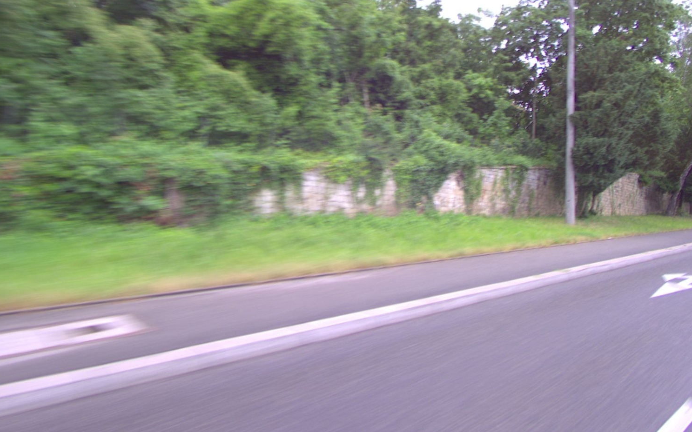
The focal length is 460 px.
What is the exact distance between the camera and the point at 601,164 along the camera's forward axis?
71.3 feet

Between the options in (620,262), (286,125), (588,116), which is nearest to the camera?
(620,262)

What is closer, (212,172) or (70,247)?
(70,247)

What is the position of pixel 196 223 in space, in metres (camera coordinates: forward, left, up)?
(11.08, 3.59, -0.17)

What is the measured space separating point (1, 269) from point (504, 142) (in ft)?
67.9

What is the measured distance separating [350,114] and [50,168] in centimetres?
1160

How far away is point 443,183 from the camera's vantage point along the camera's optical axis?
18791 mm

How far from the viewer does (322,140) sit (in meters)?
16.9

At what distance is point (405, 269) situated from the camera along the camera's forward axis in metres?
9.10

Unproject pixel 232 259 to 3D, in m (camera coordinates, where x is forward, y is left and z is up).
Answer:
(8.83, 2.15, -0.79)

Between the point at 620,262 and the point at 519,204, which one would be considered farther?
the point at 519,204

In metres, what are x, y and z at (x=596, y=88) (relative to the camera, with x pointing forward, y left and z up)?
(22.59, -12.36, 6.05)

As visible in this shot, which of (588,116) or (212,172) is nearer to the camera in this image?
(212,172)

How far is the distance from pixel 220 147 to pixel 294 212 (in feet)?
9.30

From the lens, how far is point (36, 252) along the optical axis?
779cm

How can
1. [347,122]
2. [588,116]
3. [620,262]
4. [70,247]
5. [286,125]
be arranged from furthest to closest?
[588,116] > [347,122] > [286,125] > [620,262] > [70,247]

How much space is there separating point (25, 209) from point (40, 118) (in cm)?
299

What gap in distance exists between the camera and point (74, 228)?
9.63 meters

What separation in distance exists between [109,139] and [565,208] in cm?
2367

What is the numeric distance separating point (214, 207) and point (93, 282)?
214 inches

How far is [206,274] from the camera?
7.37 m

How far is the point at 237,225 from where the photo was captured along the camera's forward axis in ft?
37.0

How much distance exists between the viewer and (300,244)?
414 inches
